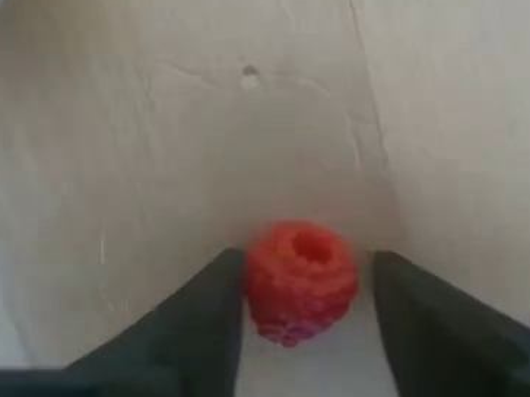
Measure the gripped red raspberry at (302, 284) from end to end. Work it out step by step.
Physical size ≈ 2.5 cm
Edge pixels: (302, 221), (302, 340)
Size in pixels = 340 - 221 = 119 px
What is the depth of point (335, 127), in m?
0.101
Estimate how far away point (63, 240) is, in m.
0.105
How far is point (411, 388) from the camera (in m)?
0.090
